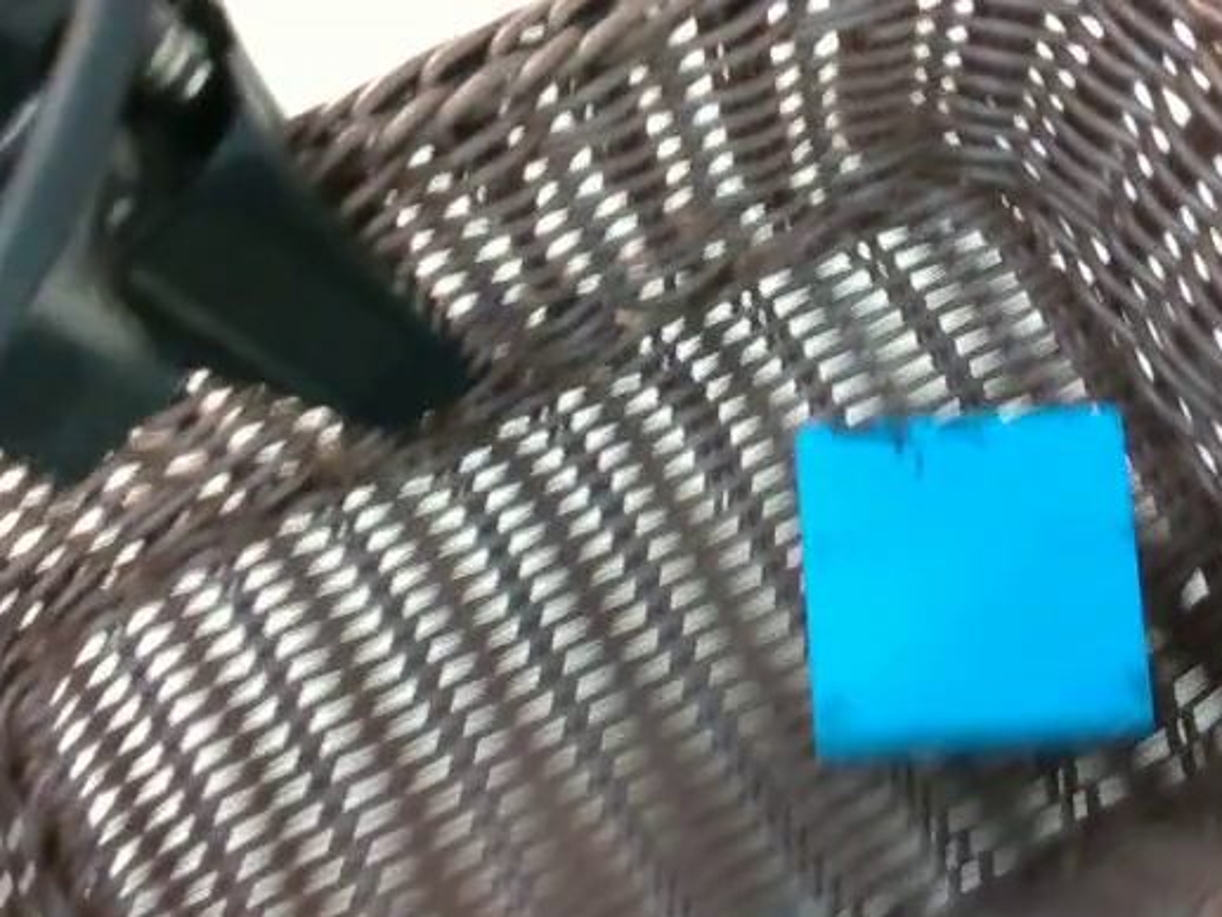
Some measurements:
[request] Width across the block, please. (Unit: meters)
[reply] 0.050 m
[request] Which of the block or the basket is the shorter distance from the camera?
[reply] the block
